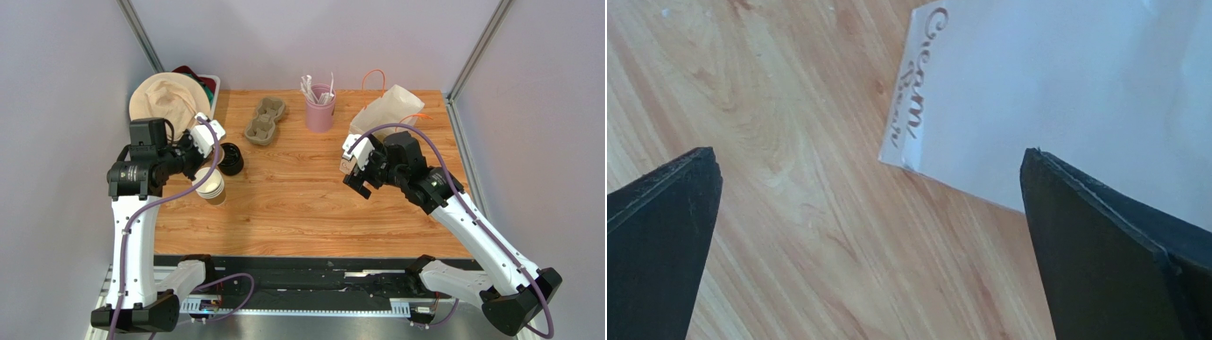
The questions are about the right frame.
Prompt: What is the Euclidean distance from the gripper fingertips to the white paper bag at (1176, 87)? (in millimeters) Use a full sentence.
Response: From the end effector fingertips to the white paper bag at (1176, 87) it is 94 millimetres.

